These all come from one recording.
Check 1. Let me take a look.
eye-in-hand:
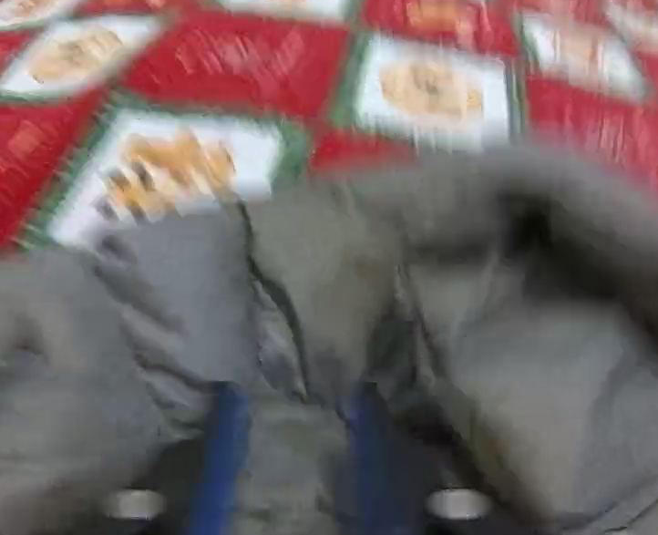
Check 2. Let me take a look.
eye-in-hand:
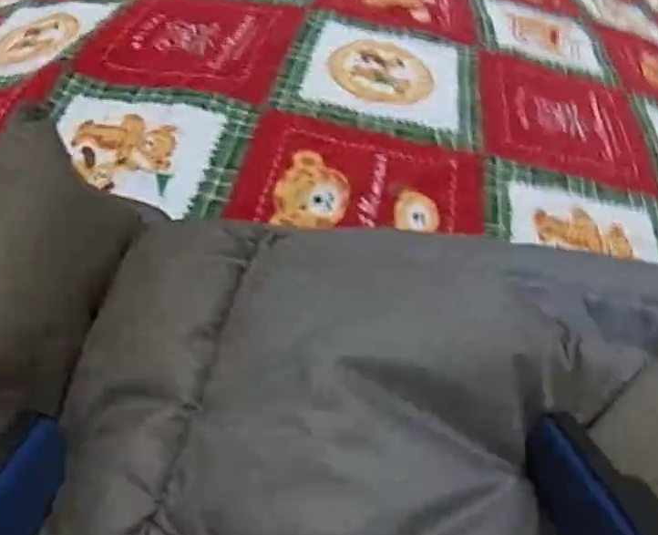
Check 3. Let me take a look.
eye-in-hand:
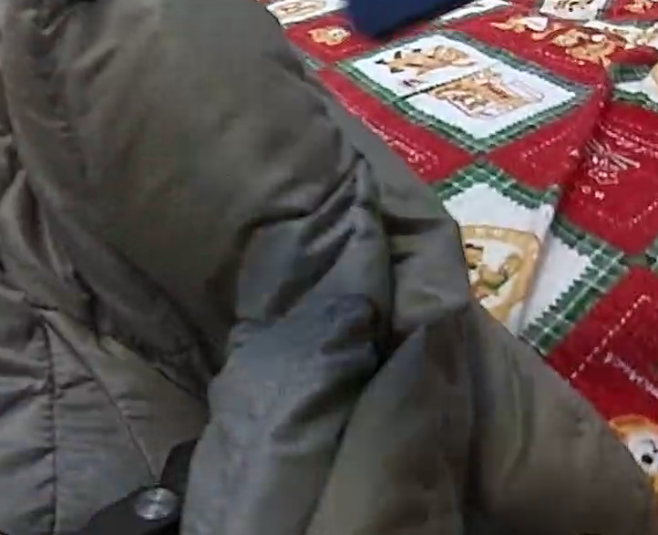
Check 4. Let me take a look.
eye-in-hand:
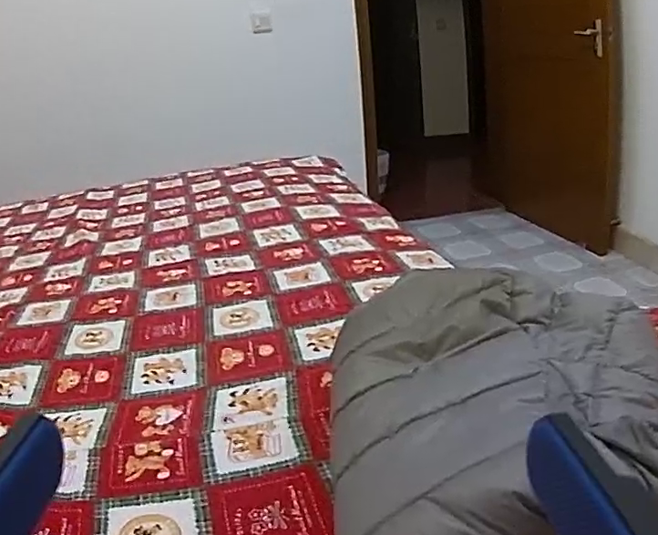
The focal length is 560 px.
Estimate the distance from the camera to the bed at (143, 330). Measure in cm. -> Around 69.5 cm.
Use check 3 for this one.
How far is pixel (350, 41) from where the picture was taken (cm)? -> Around 38.3 cm.
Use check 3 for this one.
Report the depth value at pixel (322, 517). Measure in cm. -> Approximately 6.6 cm.
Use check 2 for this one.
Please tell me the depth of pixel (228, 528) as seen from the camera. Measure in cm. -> Approximately 8.8 cm.
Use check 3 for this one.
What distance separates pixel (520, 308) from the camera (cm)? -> Close to 17.2 cm.
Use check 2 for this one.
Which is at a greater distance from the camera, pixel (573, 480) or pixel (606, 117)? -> Pixel (606, 117) is further away.
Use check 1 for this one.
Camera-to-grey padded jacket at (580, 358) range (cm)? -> About 13.0 cm.
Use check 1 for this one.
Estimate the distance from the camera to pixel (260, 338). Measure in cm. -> Depth: 14.5 cm.
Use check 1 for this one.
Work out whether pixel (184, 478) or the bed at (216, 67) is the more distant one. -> The bed at (216, 67), it's more distant.
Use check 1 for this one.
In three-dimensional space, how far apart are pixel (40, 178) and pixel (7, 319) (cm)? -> Approximately 10.4 cm.
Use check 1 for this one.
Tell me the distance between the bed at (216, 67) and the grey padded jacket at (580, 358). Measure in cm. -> My estimate is 21.0 cm.
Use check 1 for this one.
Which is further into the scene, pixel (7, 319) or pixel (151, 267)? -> Looks like pixel (151, 267).
